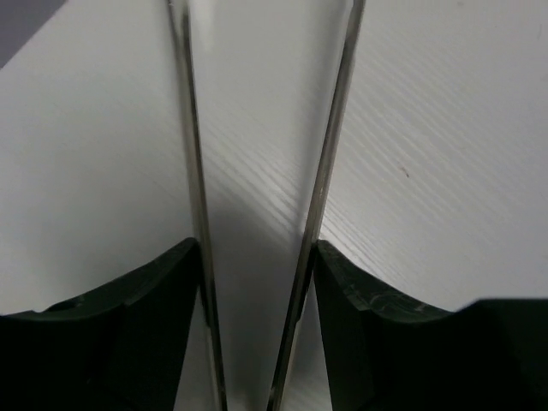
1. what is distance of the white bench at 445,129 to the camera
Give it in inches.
6.5 in.
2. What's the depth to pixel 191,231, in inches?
6.0 in.
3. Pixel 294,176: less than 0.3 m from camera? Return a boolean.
True
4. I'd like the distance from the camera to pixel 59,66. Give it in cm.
15.1 cm.
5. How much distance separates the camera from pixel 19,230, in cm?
14.6 cm.
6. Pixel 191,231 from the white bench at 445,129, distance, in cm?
13.2 cm.
